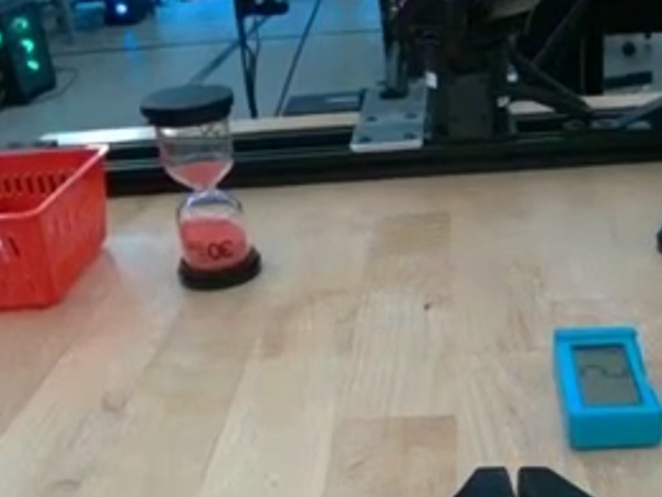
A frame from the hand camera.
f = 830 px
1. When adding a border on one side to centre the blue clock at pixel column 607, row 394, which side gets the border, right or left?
right
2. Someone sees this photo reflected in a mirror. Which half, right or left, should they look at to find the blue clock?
left
